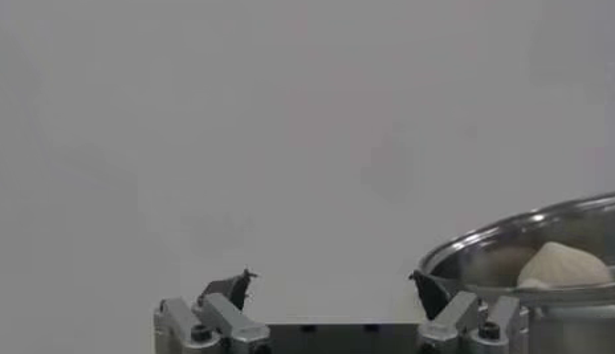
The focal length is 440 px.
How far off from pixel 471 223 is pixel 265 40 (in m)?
0.393

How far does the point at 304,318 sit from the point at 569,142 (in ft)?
1.508

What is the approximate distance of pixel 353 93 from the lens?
622 mm

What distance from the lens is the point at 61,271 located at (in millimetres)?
616

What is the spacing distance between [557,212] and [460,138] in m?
0.217

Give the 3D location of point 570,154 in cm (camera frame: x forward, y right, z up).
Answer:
(62.5, 38.1, 3.2)

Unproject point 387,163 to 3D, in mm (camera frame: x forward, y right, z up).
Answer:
(623, 114, 19)

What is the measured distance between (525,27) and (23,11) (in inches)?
28.16

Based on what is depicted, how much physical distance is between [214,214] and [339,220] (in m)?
0.179

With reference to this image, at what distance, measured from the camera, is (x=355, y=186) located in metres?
0.623

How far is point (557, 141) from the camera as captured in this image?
62.5 cm

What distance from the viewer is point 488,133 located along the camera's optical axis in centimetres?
62.4

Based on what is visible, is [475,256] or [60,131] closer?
[475,256]

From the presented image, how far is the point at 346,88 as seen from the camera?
2.040ft

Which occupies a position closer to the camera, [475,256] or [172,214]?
[475,256]

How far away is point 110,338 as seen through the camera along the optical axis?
0.618m

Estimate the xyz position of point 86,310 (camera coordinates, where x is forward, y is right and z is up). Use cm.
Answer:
(61.7, -31.5, -19.1)

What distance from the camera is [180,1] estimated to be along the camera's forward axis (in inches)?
24.26

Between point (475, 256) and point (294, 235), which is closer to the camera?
point (475, 256)

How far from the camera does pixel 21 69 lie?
2.012ft

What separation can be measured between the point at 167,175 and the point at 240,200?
10.9 cm
